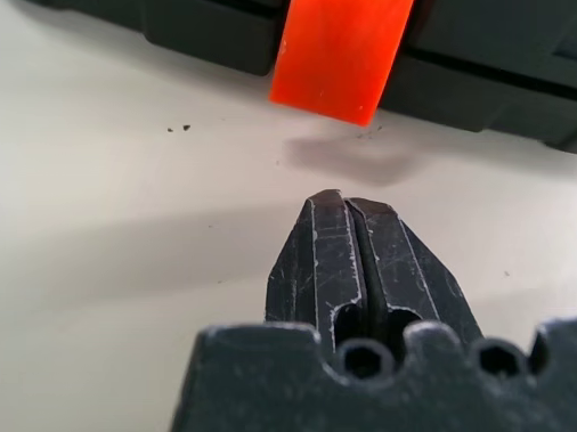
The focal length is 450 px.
Q1. For the surface at <189, 132> and the latch located at <343, 38>, how much farther from the camera is the first in m?
A1. roughly 0.022 metres

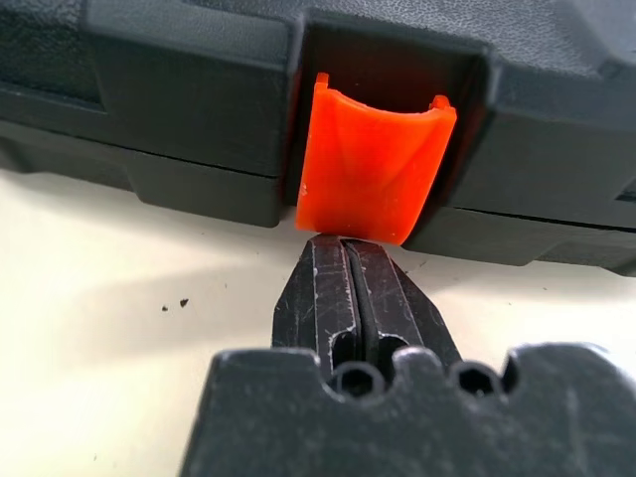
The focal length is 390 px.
Q2. For the surface at <607, 277> and the orange latch located at <373, 164>, how much farther from the camera is the first in m?
A2. roughly 0.047 metres

